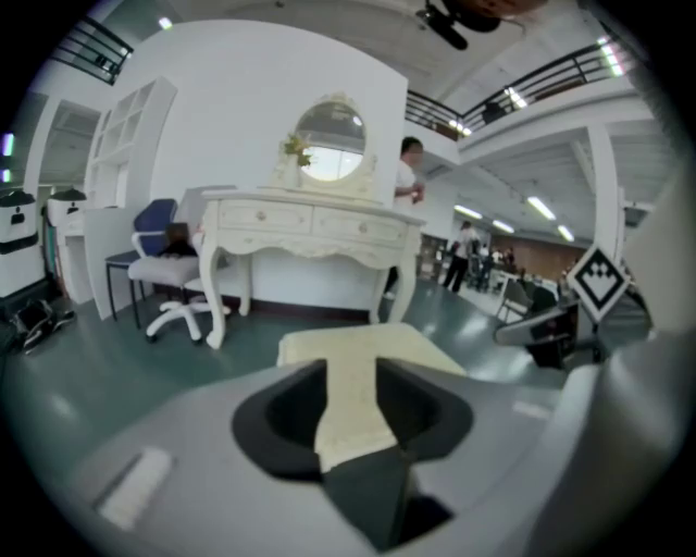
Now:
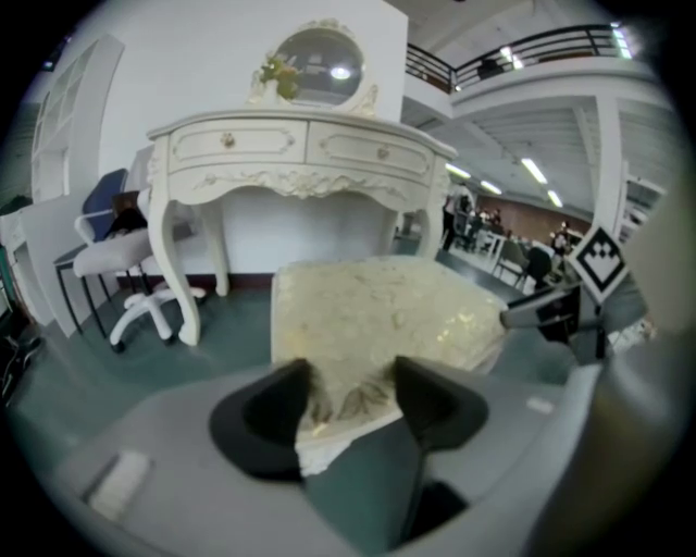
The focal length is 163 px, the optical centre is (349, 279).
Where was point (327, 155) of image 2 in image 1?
[325, 229]
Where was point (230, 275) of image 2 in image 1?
[252, 300]
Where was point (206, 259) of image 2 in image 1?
[235, 285]
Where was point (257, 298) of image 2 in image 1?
[271, 320]
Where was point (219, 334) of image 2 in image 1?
[237, 344]
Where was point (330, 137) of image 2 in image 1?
[327, 218]
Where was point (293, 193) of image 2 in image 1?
[302, 254]
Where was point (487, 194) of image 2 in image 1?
[500, 233]
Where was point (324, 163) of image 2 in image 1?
[323, 235]
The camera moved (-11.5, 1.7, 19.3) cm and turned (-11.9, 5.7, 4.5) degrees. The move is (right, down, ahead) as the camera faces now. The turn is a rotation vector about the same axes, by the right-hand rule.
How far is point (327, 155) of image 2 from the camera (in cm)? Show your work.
Match in image 1: (325, 229)
Lens distortion: too large to triangulate
Estimated depth ~ 36.3 cm
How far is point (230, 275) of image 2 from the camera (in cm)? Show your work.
Match in image 1: (252, 300)
Lens distortion: too large to triangulate
Estimated depth ~ 80.7 cm
